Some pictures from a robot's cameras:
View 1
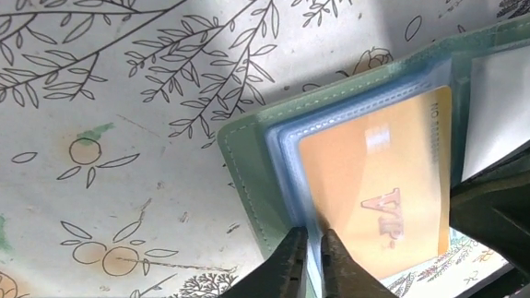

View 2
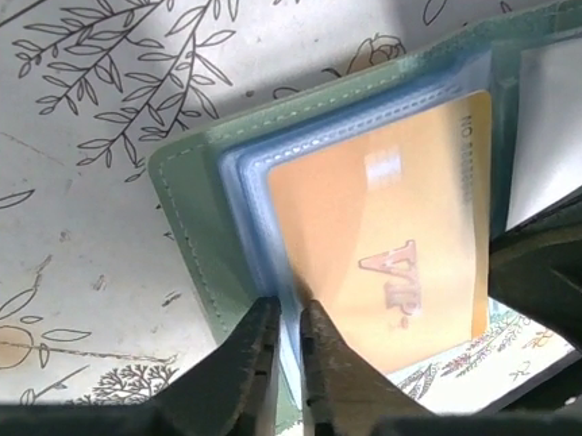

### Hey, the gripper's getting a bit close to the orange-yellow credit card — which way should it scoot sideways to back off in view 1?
left

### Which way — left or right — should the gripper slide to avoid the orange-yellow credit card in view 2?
left

